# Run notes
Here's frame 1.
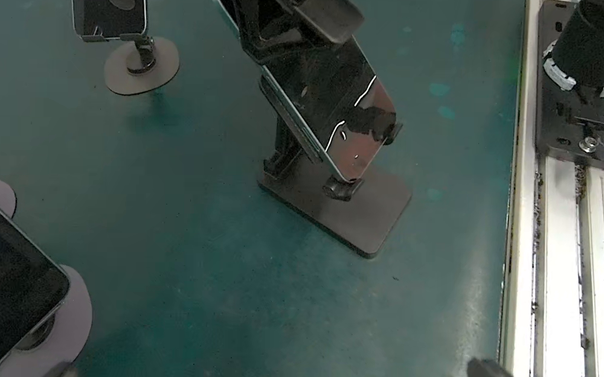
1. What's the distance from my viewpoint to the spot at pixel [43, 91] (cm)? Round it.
41
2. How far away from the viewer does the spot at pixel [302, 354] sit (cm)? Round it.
28
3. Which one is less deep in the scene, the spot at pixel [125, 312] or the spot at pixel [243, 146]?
spot at pixel [125, 312]
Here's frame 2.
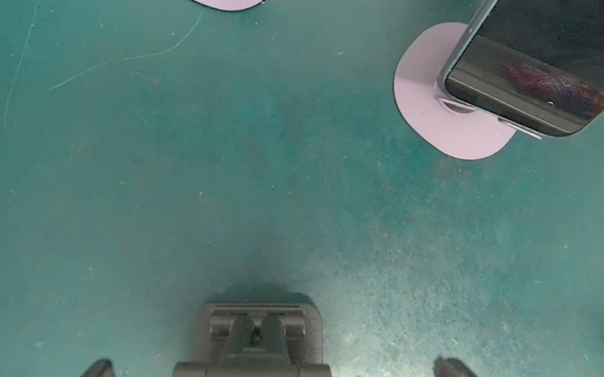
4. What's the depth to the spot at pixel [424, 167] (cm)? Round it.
25
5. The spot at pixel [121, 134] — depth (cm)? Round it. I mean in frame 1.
37
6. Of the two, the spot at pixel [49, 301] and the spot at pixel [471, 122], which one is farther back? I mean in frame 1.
spot at pixel [471, 122]
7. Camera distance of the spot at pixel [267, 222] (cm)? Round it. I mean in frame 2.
24
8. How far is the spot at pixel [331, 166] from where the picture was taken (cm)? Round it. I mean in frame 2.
25
